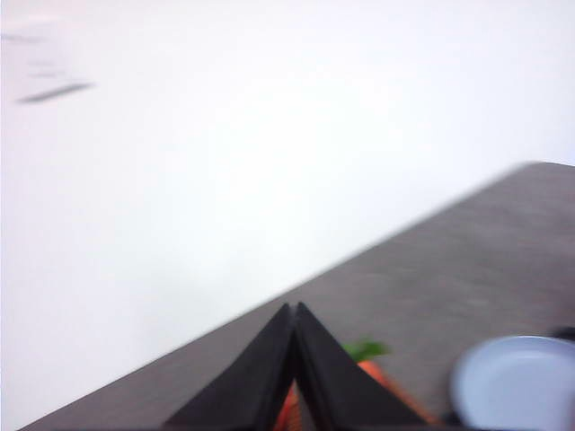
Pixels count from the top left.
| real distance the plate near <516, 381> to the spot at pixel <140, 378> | 600 millimetres. |
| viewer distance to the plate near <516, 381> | 534 millimetres. |
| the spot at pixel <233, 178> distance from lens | 719 millimetres. |
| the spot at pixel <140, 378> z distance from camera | 730 millimetres. |
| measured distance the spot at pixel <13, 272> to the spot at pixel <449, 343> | 659 millimetres. |
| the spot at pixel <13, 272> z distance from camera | 600 millimetres. |
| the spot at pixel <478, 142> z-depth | 997 millimetres. |
